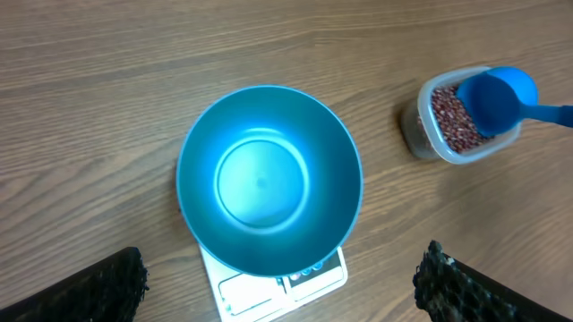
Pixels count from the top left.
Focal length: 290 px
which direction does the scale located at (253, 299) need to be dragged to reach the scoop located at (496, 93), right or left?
right
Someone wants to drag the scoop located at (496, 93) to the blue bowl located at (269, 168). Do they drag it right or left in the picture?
left
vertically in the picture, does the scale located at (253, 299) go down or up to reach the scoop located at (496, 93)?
up
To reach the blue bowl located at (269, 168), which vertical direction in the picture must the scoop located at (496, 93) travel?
down
